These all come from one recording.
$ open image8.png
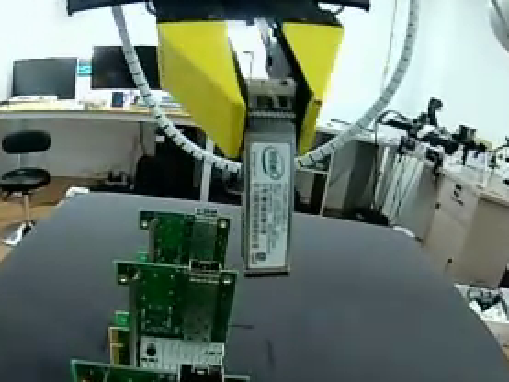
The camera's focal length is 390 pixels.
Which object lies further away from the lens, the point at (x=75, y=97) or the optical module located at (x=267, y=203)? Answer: Between the point at (x=75, y=97) and the optical module located at (x=267, y=203), the one lying at greater depth is the point at (x=75, y=97).
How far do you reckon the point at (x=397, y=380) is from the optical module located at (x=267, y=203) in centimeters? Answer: The vector from the point at (x=397, y=380) to the optical module located at (x=267, y=203) has a length of 33.4 centimetres.
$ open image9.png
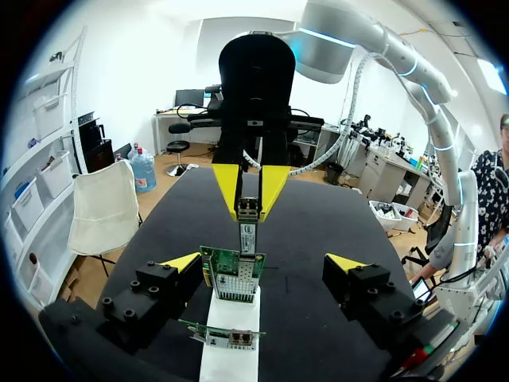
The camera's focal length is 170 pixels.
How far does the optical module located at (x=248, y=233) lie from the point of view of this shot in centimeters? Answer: The optical module located at (x=248, y=233) lies at roughly 12.2 centimetres from the camera.
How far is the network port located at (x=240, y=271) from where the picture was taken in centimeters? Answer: From the lens, the network port located at (x=240, y=271) is about 16.3 centimetres away.
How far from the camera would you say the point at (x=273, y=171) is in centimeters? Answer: From the lens, the point at (x=273, y=171) is about 11.7 centimetres away.
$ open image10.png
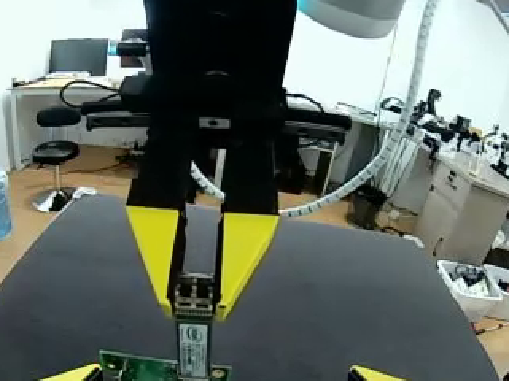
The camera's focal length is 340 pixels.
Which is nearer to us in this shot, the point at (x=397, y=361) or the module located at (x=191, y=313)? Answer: Depth-wise, of the point at (x=397, y=361) and the module located at (x=191, y=313), the nearer is the module located at (x=191, y=313).
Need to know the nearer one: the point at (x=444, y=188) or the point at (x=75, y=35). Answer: Out of the point at (x=444, y=188) and the point at (x=75, y=35), closest to the camera is the point at (x=444, y=188).
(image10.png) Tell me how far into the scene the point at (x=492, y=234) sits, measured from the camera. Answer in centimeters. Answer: The distance from the camera to the point at (x=492, y=234) is 167.4 centimetres.
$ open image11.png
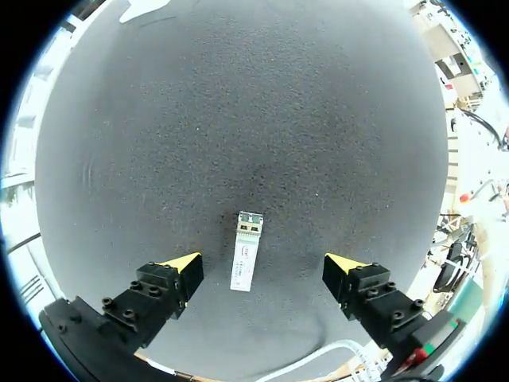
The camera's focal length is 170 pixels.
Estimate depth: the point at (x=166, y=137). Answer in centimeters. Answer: The point at (x=166, y=137) lies at roughly 9.2 centimetres from the camera.
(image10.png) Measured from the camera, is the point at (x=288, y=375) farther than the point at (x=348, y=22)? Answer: yes
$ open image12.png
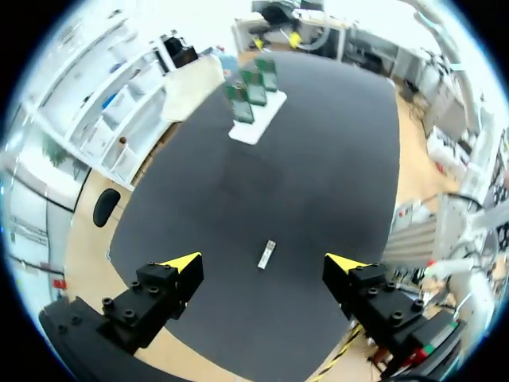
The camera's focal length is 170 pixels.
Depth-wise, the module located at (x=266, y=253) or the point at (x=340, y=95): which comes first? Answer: When the module located at (x=266, y=253) and the point at (x=340, y=95) are compared by distance to the camera, the closer is the module located at (x=266, y=253).
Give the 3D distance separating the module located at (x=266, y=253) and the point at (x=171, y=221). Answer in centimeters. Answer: The point at (x=171, y=221) lies at a distance from the module located at (x=266, y=253) of about 24.3 centimetres.
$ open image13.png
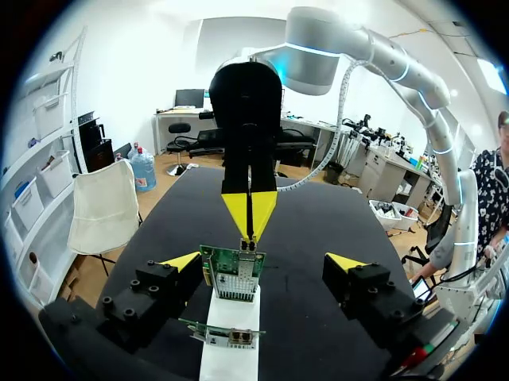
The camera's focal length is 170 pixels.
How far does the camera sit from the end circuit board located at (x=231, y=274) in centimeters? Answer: The image puts the end circuit board located at (x=231, y=274) at a depth of 17.2 centimetres.
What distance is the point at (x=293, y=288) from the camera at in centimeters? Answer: The point at (x=293, y=288) is at a depth of 26.9 centimetres.
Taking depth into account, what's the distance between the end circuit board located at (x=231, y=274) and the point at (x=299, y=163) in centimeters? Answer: The end circuit board located at (x=231, y=274) and the point at (x=299, y=163) are 261.4 centimetres apart.
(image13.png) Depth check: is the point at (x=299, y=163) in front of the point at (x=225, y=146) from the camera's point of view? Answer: no
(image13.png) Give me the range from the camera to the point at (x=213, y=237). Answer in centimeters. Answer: Looking through the camera, the point at (x=213, y=237) is about 34.8 centimetres away.
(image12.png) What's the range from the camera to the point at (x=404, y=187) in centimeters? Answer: The distance between the camera and the point at (x=404, y=187) comes out to 99.0 centimetres.
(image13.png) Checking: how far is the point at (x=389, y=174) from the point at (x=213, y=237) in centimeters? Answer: Measured point to point, the point at (x=389, y=174) and the point at (x=213, y=237) are 192.5 centimetres apart.
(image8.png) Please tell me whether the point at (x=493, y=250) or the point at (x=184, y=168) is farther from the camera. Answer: Ranking the point at (x=493, y=250) and the point at (x=184, y=168) by depth, the farther comes out as the point at (x=184, y=168).
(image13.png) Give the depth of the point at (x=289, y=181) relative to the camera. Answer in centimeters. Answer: The point at (x=289, y=181) is at a depth of 58.9 centimetres.
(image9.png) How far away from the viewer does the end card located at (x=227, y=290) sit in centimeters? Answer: The estimated depth of the end card located at (x=227, y=290) from the camera is 19.6 centimetres.
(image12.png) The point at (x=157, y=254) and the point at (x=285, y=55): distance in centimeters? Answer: Between the point at (x=157, y=254) and the point at (x=285, y=55), the distance is 95.3 centimetres.
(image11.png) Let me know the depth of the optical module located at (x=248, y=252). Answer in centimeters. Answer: The camera sees the optical module located at (x=248, y=252) at a depth of 9.7 centimetres.
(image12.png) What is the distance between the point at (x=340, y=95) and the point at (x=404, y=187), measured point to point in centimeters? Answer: Measured in 3D, the distance from the point at (x=340, y=95) to the point at (x=404, y=187) is 106.8 centimetres.
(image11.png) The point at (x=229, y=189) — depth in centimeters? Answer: The point at (x=229, y=189) sits 9.9 centimetres from the camera.
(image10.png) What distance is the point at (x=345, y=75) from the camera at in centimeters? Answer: The point at (x=345, y=75) sits 269.7 centimetres from the camera.
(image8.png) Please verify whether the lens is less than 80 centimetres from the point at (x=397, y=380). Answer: yes
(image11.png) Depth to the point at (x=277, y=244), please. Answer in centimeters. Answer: From where the picture was taken, the point at (x=277, y=244) is about 10.6 centimetres away.
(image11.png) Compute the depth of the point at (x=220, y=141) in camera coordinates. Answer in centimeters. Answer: The point at (x=220, y=141) has a depth from the camera of 9.5 centimetres.
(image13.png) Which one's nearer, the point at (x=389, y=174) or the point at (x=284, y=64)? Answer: The point at (x=389, y=174) and the point at (x=284, y=64) differ in depth, and the closer of them is the point at (x=284, y=64).
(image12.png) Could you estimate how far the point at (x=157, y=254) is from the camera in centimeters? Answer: Seen from the camera, the point at (x=157, y=254) lies at a depth of 33.8 centimetres.
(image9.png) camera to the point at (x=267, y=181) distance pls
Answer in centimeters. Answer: Relative to the camera, the point at (x=267, y=181) sits at a depth of 11.6 centimetres.
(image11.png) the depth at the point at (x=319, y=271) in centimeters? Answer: From where the picture was taken, the point at (x=319, y=271) is about 11.2 centimetres away.
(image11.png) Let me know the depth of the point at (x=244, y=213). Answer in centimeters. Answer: The depth of the point at (x=244, y=213) is 9.7 centimetres.
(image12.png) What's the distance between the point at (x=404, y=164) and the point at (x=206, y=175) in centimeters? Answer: The distance from the point at (x=404, y=164) to the point at (x=206, y=175) is 154.4 centimetres.
